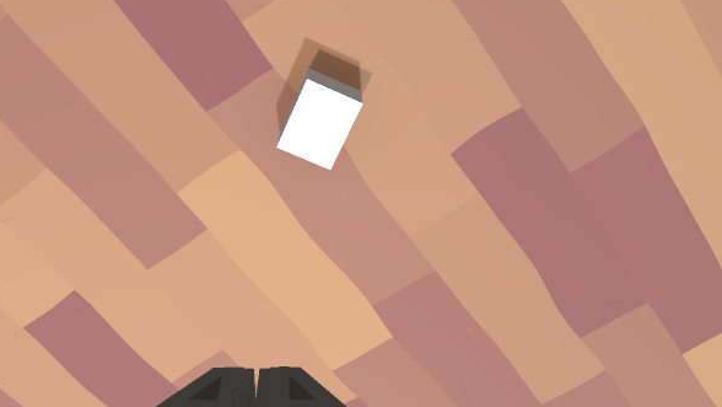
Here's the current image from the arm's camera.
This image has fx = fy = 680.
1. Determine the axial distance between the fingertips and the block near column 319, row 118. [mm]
about 133 millimetres
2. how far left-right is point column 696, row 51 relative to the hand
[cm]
right 13.7 centimetres
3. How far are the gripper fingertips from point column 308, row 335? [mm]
about 177 millimetres
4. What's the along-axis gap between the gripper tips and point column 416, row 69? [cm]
about 14.7 centimetres
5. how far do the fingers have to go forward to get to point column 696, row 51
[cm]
about 14.6 centimetres
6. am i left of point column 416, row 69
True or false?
true
